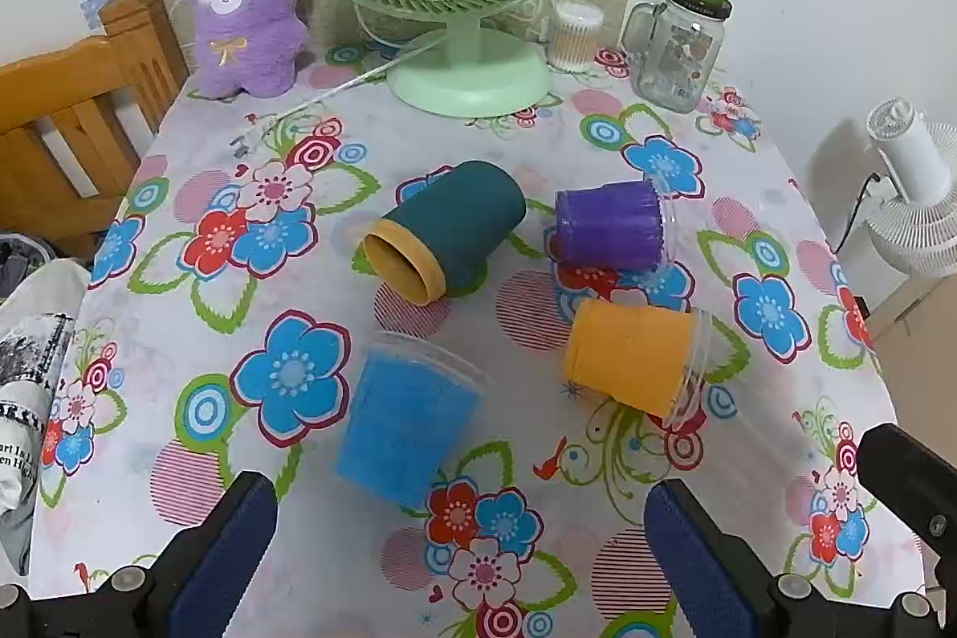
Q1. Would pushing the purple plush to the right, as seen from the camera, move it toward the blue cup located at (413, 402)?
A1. Yes

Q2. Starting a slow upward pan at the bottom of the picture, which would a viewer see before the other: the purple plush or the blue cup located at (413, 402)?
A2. The blue cup

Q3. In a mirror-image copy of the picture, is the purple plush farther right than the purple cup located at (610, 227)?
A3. Yes

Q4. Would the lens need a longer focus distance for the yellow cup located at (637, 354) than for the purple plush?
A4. No

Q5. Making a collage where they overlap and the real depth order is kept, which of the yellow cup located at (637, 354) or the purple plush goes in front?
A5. The yellow cup

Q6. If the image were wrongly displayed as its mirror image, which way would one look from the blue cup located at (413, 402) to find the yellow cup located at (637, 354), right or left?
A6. Left

